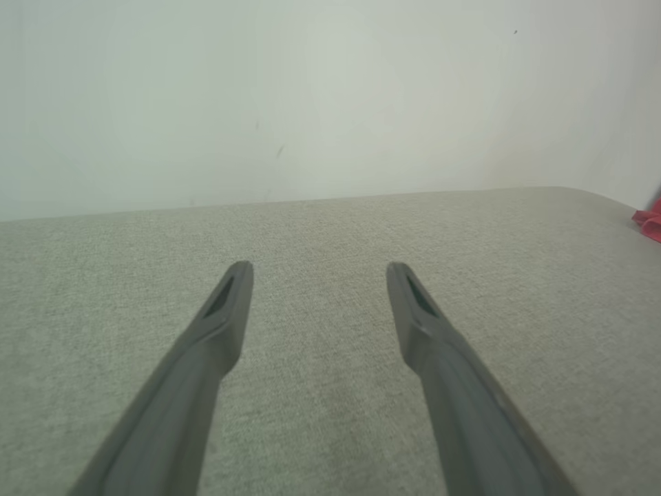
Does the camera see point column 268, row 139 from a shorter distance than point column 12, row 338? No
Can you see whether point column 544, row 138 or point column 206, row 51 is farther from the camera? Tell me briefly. point column 544, row 138
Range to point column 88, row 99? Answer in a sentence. The depth is 35.2 cm.
